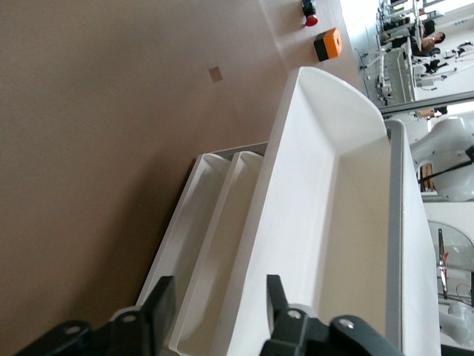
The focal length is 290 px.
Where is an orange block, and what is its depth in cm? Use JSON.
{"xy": [327, 44], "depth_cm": 88.5}
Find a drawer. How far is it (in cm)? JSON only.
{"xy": [326, 185], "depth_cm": 33.4}
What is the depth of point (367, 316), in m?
0.25
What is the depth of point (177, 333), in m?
0.30
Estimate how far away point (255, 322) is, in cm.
18.2
